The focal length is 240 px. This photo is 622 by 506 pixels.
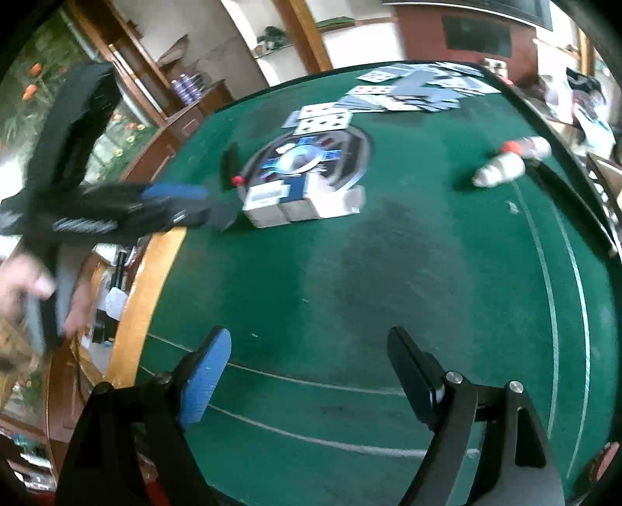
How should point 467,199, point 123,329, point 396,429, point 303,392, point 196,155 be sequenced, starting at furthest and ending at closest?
point 196,155 > point 123,329 > point 467,199 > point 303,392 > point 396,429

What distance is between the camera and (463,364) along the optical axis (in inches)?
5.08

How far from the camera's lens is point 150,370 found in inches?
8.58

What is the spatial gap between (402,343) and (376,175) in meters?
0.199

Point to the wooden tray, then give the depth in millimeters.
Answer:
(155, 272), 262 millimeters

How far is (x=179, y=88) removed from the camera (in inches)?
41.13

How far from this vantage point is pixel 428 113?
0.888ft

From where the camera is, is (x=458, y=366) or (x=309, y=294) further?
(x=309, y=294)

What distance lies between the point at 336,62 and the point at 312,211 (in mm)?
1520

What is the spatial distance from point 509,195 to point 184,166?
1.939ft

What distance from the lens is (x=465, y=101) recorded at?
262mm

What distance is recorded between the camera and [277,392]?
0.166 meters

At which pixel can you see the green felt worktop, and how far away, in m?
[369,272], 0.190 m

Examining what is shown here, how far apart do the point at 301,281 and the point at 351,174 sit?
0.442 feet

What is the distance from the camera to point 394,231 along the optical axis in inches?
7.88

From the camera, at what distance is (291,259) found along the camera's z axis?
8.82 inches

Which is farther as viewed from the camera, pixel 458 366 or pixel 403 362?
pixel 458 366

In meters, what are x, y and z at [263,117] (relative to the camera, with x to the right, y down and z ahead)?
(-0.097, -0.311, 0.439)

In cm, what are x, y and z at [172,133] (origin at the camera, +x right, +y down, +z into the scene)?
(-84.0, -79.9, 114.9)
